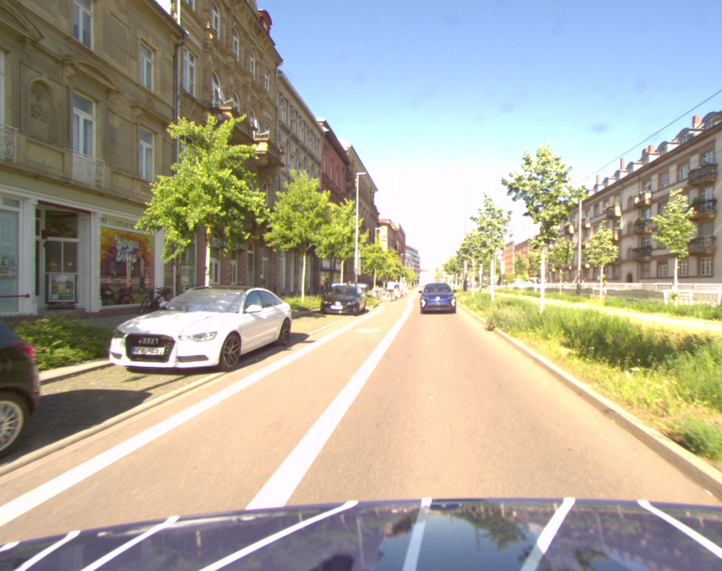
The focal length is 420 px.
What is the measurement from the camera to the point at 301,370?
8.39 metres

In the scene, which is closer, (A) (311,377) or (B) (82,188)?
(A) (311,377)

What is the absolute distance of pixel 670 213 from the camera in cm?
1979

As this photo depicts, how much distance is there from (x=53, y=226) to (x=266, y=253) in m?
12.2

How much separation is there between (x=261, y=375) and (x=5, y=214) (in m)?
9.75

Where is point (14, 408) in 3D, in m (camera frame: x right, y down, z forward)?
(-3.05, 1.12, 4.36)

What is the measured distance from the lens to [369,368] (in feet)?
27.5

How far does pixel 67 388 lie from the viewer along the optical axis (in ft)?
23.7

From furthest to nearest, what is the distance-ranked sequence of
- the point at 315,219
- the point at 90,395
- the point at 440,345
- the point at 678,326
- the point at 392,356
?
the point at 315,219 → the point at 678,326 → the point at 440,345 → the point at 392,356 → the point at 90,395

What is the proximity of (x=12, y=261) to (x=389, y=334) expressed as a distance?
1073 centimetres

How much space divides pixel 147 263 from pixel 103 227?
8.41 ft

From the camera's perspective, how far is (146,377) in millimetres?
7963

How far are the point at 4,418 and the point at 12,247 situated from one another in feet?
37.2

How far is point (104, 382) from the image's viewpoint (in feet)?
25.1

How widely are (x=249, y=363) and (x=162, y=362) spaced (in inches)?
89.4

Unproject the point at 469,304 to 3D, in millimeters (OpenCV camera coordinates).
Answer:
(6695, 1151, 24738)

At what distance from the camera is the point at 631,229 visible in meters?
48.0

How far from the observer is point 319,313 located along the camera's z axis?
2156 centimetres

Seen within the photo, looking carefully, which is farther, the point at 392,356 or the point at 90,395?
the point at 392,356

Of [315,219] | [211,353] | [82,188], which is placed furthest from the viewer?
[315,219]

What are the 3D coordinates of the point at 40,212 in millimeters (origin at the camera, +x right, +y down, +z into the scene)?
(-10076, -2324, 15474)

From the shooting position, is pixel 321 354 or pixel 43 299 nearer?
pixel 321 354

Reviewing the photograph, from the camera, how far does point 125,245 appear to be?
57.7 feet
